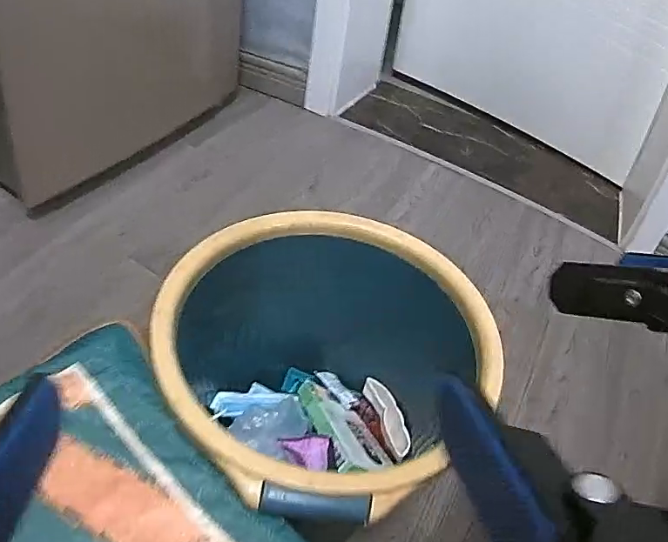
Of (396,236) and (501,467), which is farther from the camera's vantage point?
(396,236)

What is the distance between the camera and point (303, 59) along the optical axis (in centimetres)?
110.4

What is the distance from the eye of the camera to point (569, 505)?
8.3 centimetres

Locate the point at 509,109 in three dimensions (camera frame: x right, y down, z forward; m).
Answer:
(0.453, -0.398, 1.265)

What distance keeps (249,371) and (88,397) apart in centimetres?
23.5

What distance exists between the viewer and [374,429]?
537 millimetres

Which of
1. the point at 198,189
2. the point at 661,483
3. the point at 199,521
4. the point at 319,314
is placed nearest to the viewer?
the point at 199,521

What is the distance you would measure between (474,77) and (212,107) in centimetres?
66.3

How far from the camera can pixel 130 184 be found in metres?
0.877

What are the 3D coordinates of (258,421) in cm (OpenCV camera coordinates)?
(-6.6, 13.7, 47.2)

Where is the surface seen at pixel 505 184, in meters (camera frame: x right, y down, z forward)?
(0.366, -0.176, 1.083)

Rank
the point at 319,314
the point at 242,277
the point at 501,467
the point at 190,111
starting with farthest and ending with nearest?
the point at 190,111 → the point at 319,314 → the point at 242,277 → the point at 501,467

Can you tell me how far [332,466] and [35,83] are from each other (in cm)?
64.1

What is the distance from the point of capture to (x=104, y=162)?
2.824 feet

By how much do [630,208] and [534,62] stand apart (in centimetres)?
40.9

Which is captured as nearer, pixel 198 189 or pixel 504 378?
pixel 504 378

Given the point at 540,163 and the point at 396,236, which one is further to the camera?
the point at 540,163

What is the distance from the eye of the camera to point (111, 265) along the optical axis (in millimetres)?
741

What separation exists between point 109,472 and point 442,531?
398 millimetres

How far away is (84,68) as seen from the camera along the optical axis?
71.5 cm

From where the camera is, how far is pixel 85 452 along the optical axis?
308 mm

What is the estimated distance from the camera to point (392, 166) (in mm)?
1053

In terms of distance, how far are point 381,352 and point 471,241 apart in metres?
0.448
